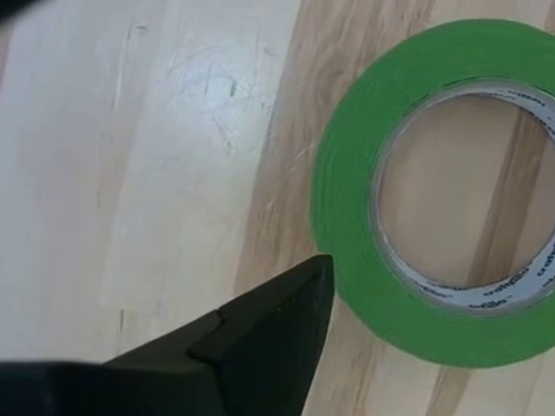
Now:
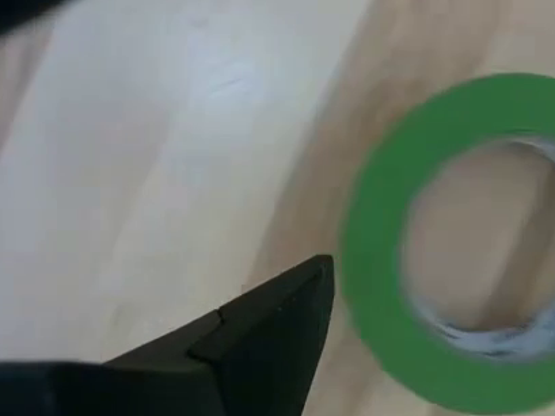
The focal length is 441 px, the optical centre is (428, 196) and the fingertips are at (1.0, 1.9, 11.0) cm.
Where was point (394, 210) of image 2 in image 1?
[364, 179]
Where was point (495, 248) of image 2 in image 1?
[475, 202]
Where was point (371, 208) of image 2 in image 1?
[340, 180]
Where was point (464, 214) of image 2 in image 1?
[438, 172]
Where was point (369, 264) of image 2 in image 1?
[349, 236]
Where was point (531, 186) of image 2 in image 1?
[505, 132]
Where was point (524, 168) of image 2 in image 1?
[495, 115]
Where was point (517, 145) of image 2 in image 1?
[481, 94]
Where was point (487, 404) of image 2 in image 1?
[490, 357]
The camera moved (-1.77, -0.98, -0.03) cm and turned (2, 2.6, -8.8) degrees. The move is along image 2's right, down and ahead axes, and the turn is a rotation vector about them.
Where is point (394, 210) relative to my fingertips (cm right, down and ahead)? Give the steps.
Same point in image 1: (364, 179)
Lens distortion: small
Corrected for the turn = (364, 179) rotated by (-2, -2.6, 8.8) degrees = (346, 183)
Shift in x = 346 - 394 = -48 px
Pixels from centre = 346 - 428 = -82 px
Depth = (focal length × move right - pixels from centre × move ahead) / shift = (441 × (-1.77) - (-82) × (-0.03)) / (-48) = (-780.57 - 2.46) / (-48) = -783.03 / (-48) = 16.3 cm
Right of the camera = (x - centre x) × depth / focal length = (394 - 428) × 16.3 / 441 = -1.3 cm
Down from the camera = (y - centre y) × depth / focal length = (210 - 196) × 16.3 / 441 = 0.5 cm
Offset = (right, down, depth) - fingertips = (-1.3, 0.5, 16.3) - (1.0, 1.9, 11.0) = (-2.3, -1.4, 5.3) cm
Between the fingers? no
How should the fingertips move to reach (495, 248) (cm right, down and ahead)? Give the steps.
Same point in image 1: (475, 202)
Lens distortion: small
Corrected for the turn = (475, 202) rotated by (-2, -2.6, 8.8) degrees = (452, 223)
Shift in x = 452 - 495 = -43 px
Pixels from centre = 452 - 428 = 24 px
Depth = (focal length × move right - pixels from centre × move ahead) / shift = (441 × (-1.77) - 24 × (-0.03)) / (-43) = (-780.57 - (-0.72)) / (-43) = -779.85 / (-43) = 18.1 cm
Right of the camera = (x - centre x) × depth / focal length = (495 - 428) × 18.1 / 441 = 2.7 cm
Down from the camera = (y - centre y) × depth / focal length = (248 - 196) × 18.1 / 441 = 2.1 cm
Offset = (right, down, depth) - fingertips = (2.7, 2.1, 18.1) - (1.0, 1.9, 11.0) = (1.7, 0.2, 7.1) cm
Between the fingers? no
